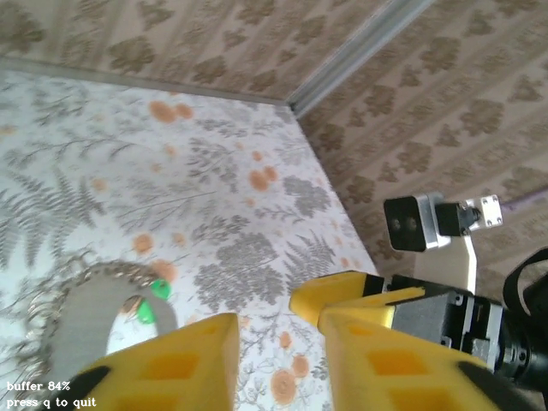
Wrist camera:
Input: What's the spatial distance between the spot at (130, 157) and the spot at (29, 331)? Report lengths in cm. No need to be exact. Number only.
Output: 22
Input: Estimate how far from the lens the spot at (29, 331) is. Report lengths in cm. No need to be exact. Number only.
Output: 27
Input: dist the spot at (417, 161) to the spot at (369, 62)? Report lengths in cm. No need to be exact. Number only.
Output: 23
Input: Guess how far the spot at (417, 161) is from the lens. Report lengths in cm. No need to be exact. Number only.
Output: 67
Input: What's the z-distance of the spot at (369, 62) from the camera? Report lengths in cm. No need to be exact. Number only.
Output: 70
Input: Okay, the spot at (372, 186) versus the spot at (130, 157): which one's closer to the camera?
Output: spot at (130, 157)
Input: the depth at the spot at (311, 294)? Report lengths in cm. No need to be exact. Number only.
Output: 24
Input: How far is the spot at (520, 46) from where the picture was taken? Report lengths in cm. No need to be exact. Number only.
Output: 54
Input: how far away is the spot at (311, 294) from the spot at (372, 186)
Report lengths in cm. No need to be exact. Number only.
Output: 55
